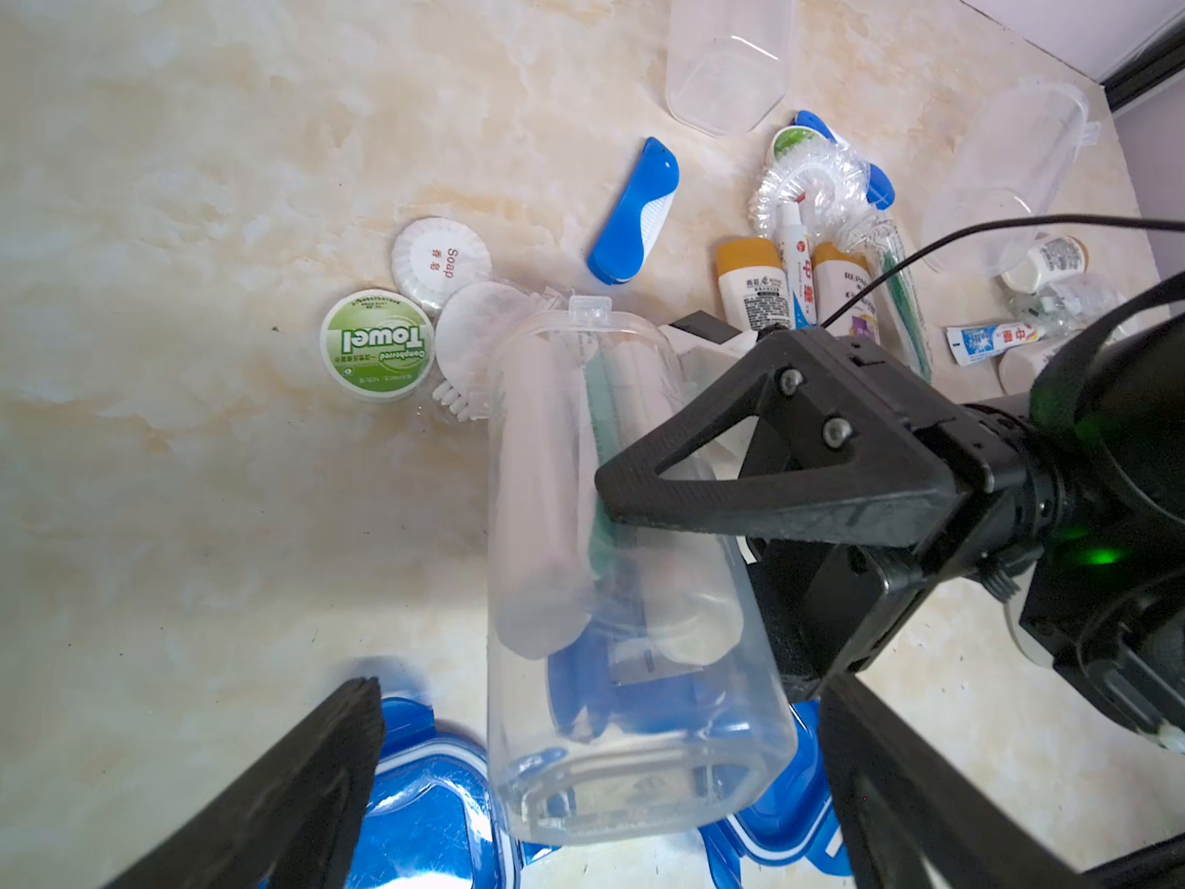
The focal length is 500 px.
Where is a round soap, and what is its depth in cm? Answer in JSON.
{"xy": [440, 261], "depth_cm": 23.8}
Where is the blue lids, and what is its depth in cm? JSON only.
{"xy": [416, 810], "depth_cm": 18.9}
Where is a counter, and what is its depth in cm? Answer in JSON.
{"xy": [110, 463], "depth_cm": 17.9}
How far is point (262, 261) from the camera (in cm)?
21.2
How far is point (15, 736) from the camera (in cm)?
15.7
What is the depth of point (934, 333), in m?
0.376
